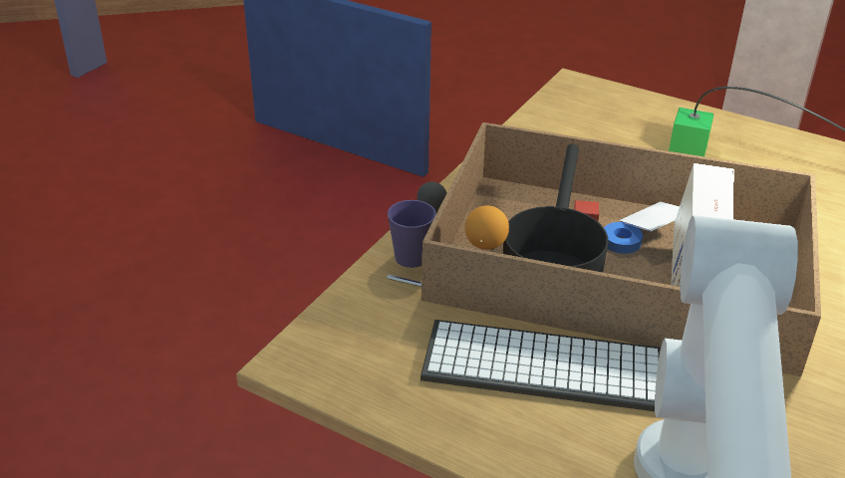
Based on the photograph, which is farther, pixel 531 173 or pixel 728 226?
pixel 531 173

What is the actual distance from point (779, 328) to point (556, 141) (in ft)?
1.85

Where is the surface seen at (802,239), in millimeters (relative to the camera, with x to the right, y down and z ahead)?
(648, 1, 1689)

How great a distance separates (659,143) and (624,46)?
7.627 ft

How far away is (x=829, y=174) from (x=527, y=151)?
0.61 metres

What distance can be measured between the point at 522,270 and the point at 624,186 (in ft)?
1.36

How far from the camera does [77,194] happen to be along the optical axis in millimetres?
3287

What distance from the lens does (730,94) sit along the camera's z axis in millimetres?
3632

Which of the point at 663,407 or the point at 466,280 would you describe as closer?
the point at 663,407

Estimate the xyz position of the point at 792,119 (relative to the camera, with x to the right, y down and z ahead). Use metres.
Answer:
(1.329, -0.428, 3.561)

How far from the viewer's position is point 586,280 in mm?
1513

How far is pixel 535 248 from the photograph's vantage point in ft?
5.68

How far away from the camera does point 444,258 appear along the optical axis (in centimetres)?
156.9

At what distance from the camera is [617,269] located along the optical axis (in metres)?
1.70

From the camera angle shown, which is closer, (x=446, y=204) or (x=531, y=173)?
(x=446, y=204)

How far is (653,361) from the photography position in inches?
58.97

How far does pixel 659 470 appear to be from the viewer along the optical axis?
130.5cm

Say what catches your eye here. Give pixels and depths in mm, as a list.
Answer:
- tile (653,216): 1763 mm
- keyboard (542,364): 1490 mm
